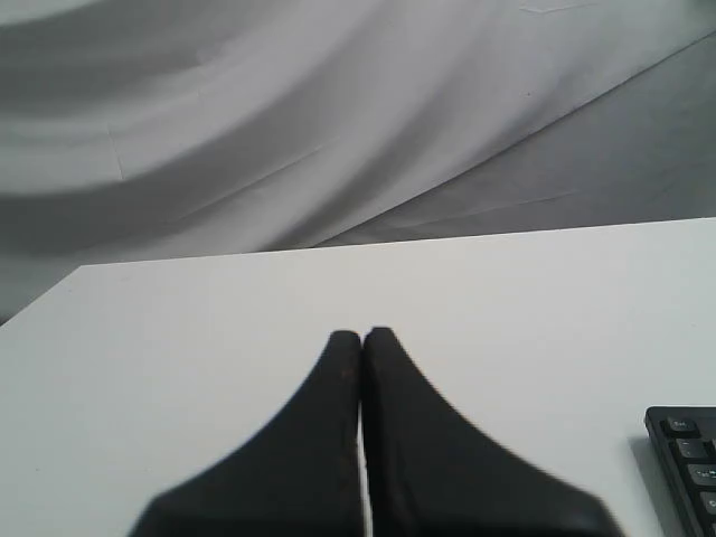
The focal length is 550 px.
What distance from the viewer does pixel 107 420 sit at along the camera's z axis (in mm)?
431

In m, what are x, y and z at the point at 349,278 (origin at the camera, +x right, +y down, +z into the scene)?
(-0.007, 0.036, 0.578)

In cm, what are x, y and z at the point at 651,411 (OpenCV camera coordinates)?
(17.3, 9.8, 32.6)

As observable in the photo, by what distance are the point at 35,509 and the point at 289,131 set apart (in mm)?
845

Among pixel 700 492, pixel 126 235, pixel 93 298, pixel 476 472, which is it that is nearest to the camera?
pixel 476 472

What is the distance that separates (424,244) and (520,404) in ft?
0.880

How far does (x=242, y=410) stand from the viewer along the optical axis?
0.418 metres

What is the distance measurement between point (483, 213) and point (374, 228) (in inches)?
9.36

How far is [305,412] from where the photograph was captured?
81 millimetres

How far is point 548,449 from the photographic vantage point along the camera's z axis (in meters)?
0.338

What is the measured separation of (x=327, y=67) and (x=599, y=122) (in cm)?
53.4

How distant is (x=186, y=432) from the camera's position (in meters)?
0.405

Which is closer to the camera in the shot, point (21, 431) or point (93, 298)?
point (21, 431)

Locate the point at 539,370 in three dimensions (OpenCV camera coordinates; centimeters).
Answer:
(13.5, 9.3, 40.5)

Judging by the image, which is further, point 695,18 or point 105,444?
point 695,18

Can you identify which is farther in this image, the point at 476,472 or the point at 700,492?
the point at 700,492

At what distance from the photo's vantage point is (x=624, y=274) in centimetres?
50.5

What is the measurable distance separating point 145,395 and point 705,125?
108.9 cm

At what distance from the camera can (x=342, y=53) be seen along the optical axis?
1.035 metres

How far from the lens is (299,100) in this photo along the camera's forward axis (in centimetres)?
107.1

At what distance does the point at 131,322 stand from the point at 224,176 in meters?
0.620

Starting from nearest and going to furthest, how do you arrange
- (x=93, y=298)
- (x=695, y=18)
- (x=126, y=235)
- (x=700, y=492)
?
1. (x=700, y=492)
2. (x=93, y=298)
3. (x=695, y=18)
4. (x=126, y=235)

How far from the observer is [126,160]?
1106 millimetres
